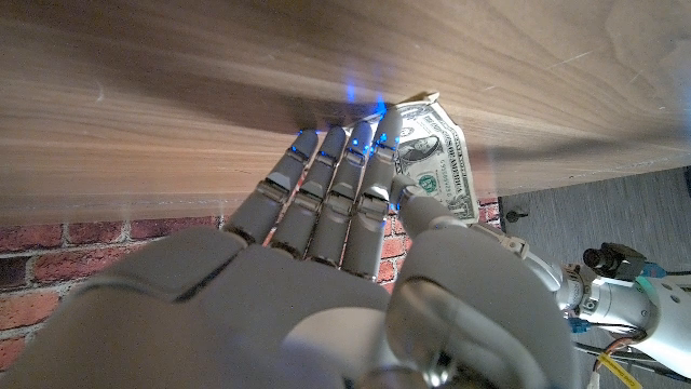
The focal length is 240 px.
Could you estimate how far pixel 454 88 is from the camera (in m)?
0.137

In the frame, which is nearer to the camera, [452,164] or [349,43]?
[349,43]

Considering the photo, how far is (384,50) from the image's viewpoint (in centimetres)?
10.1

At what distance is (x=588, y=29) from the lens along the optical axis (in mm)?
106

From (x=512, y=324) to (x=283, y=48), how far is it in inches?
4.30

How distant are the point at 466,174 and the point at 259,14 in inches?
4.85

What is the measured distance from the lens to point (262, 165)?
0.766ft

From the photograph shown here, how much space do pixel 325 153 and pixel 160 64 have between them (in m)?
0.073

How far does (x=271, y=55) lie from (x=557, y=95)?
7.35 inches

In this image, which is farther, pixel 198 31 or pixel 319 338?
pixel 198 31

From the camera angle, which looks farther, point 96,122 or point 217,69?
point 96,122

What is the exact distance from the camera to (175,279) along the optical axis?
60 mm

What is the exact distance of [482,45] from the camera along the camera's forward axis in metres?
0.106

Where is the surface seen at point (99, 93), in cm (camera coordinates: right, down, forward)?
(-11.2, -4.5, 10.7)

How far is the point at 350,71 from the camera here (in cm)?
11.3

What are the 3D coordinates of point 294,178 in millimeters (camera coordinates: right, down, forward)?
(-25, -10, 107)

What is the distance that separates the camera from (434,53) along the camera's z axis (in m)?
0.107
